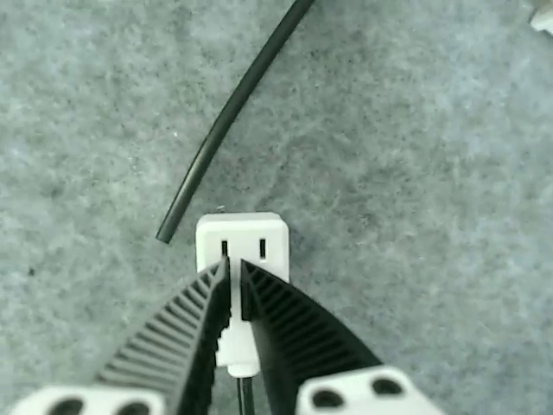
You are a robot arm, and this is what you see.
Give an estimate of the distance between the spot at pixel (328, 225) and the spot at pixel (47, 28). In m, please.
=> 0.12
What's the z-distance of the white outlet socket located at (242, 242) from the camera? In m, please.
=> 0.12
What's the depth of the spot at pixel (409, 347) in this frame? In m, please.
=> 0.16
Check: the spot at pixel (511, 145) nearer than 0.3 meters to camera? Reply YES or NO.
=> YES.
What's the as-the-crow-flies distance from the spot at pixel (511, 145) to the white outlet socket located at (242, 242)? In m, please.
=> 0.11
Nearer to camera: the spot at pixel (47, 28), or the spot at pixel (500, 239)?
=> spot at pixel (47, 28)
